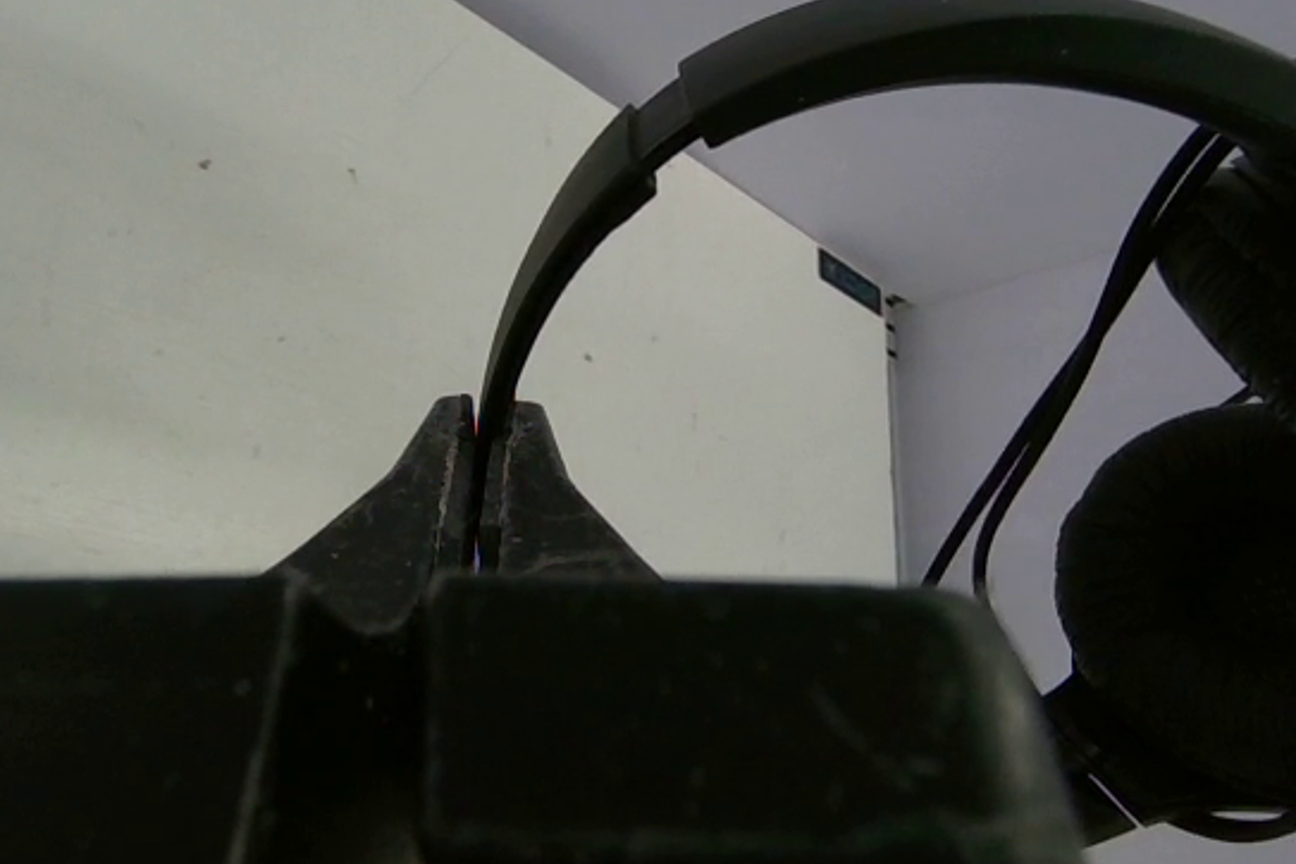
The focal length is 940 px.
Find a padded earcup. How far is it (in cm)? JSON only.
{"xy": [1185, 540], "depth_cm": 16.6}
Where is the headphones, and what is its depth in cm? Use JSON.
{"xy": [1180, 714], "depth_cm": 15.8}
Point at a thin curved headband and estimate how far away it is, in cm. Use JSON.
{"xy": [941, 32], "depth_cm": 9.5}
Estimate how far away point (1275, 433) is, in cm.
16.3
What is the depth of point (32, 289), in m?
0.43
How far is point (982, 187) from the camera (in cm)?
79.5
